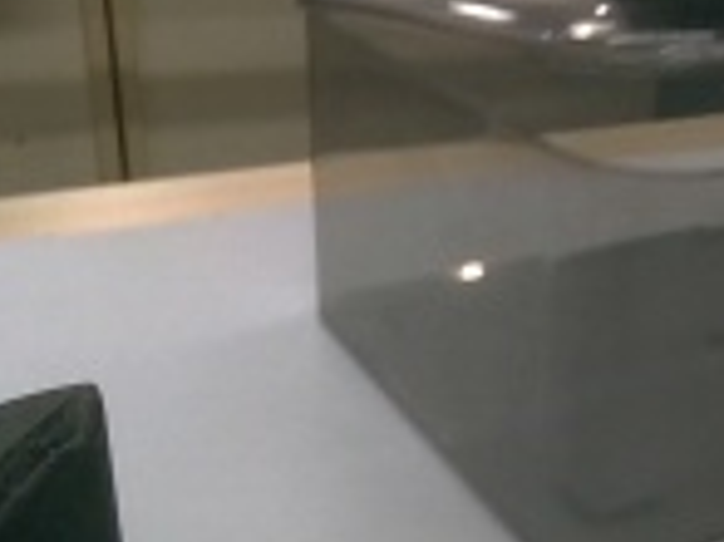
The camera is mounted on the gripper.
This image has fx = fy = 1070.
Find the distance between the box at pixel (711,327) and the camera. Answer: 21.3 centimetres.
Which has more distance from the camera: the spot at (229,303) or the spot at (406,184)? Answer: The spot at (229,303).
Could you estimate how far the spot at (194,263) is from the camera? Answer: 38.6 centimetres.
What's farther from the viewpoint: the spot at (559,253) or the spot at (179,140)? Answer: The spot at (179,140).
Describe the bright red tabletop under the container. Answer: The tabletop isn't red; it is a pale whitish grey with a light wood-coloured edge.
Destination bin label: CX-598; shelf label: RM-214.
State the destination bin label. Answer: CX-598
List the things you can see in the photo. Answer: A grey see-through container, a pale tabletop with a wood-coloured edge, a dark object in the lower left corner, and a beige panelled surface behind.
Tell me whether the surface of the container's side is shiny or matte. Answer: It is shiny, with a bright spot of light reflected on it.
